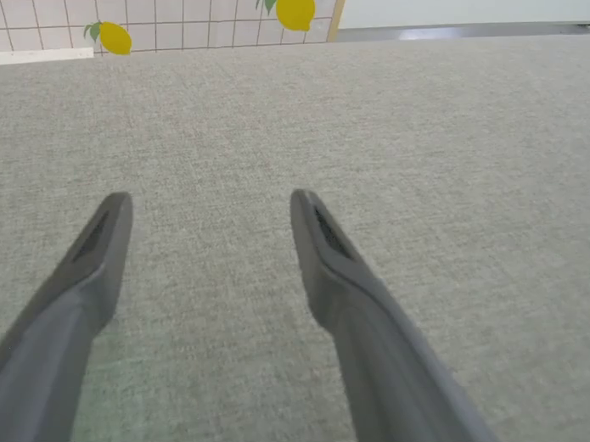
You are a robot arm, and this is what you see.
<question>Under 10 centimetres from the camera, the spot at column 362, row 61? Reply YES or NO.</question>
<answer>NO</answer>
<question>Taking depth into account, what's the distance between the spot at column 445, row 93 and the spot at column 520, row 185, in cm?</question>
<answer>approx 8.7 centimetres</answer>
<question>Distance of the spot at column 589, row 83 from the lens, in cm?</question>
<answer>Maybe 28.9 centimetres.</answer>
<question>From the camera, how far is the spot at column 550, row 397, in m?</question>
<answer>Maybe 0.128 metres.</answer>
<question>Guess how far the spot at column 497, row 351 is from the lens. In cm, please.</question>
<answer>Its depth is about 13.4 centimetres.</answer>
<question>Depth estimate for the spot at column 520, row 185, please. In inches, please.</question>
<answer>Somewhere near 7.5 inches.</answer>
